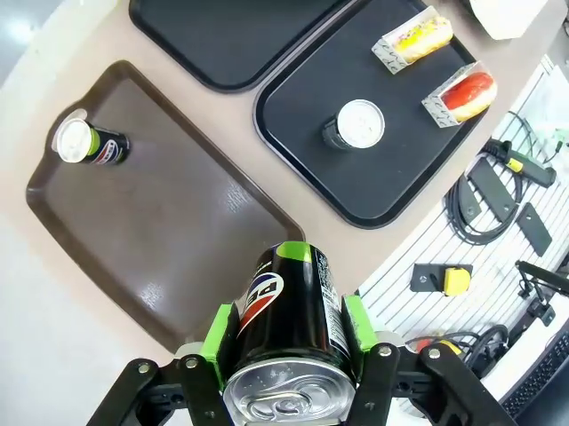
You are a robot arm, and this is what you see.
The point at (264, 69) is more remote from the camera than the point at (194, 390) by 31.7 centimetres.
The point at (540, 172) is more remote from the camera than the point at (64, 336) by 9.3 centimetres.
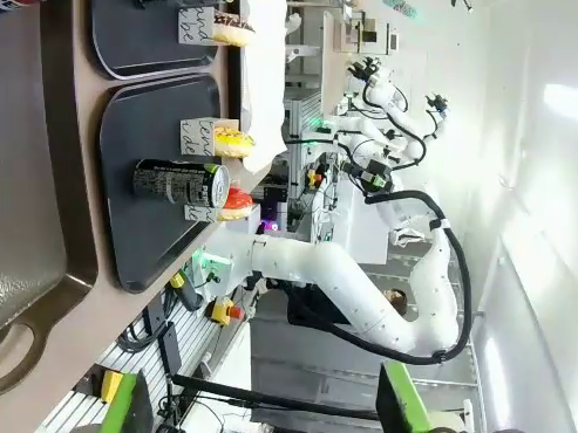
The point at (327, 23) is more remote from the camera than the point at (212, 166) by 197.0 centimetres.
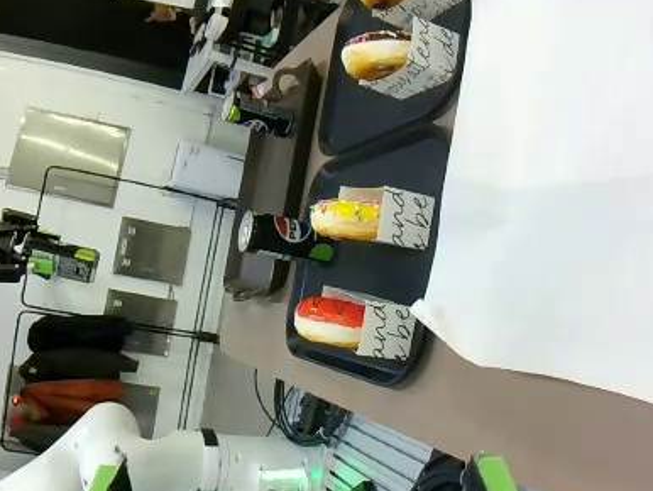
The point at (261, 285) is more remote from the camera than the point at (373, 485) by 13.1 centimetres.
